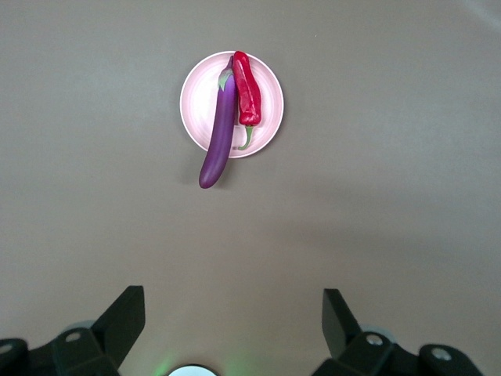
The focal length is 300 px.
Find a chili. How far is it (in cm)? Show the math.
Position in the image: (247, 90)
Edge pixels: (245, 53), (250, 137)
Size in pixels = √((250 − 245)² + (137 − 53)²) = 84 px
Physical size ≈ 15.2 cm
Distance from the camera = focal length × physical size / size in pixels = 300 × 15.2 / 84 = 54.3 cm
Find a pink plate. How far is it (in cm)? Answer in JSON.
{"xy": [194, 90], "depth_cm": 58.9}
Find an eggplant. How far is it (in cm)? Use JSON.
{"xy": [218, 140], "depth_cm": 55.6}
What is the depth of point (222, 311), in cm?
68.4
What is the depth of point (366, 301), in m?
0.68
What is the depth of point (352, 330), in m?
0.12
